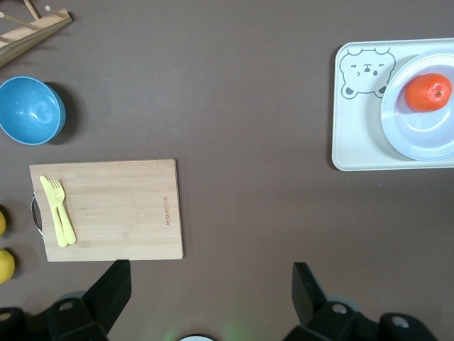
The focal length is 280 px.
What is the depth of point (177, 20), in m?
0.56
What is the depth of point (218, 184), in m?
0.63
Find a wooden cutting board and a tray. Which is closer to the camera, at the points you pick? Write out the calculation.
Wooden cutting board: pixel (122, 204), depth ≈ 62.5 cm
Tray: pixel (366, 65), depth ≈ 56.8 cm
Depths: 56.8 < 62.5
Answer: tray
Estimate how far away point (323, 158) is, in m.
0.61
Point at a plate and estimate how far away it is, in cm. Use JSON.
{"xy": [421, 136], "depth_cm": 59.3}
